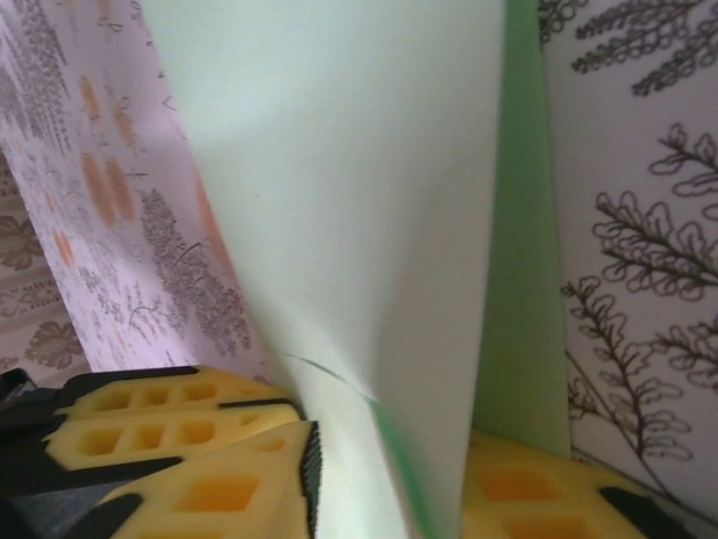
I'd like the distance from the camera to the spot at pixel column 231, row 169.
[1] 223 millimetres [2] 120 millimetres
2
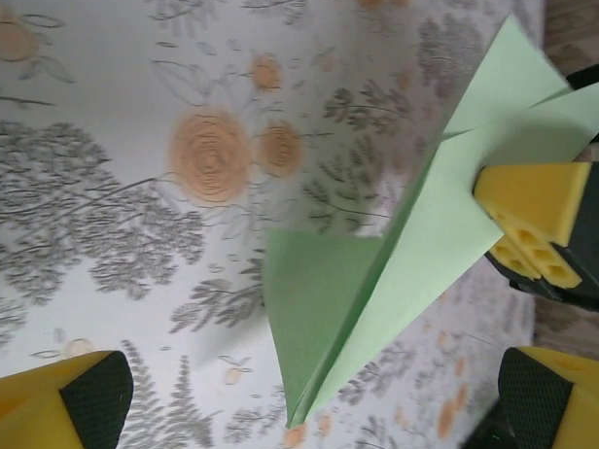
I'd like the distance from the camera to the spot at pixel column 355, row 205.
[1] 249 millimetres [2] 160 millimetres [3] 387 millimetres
1
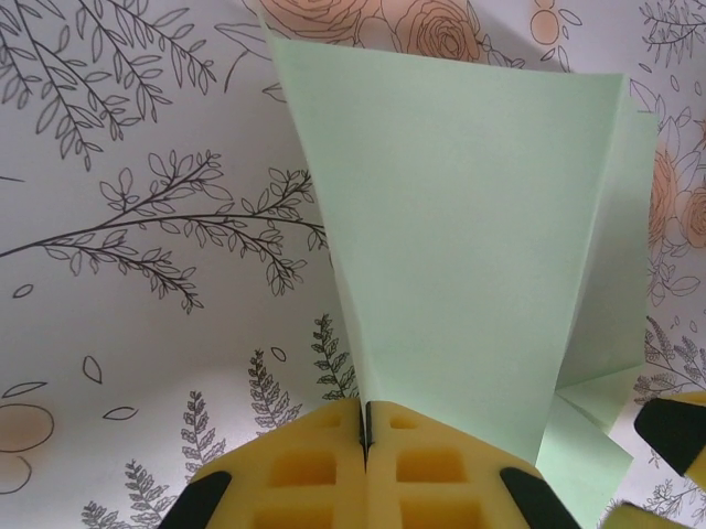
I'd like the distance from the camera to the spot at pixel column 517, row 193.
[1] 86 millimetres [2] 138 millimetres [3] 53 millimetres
2
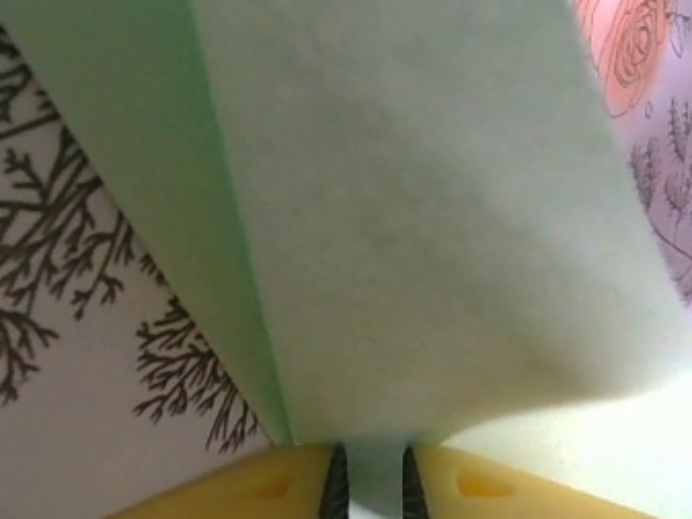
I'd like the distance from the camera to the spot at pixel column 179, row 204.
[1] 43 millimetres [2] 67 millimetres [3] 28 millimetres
2
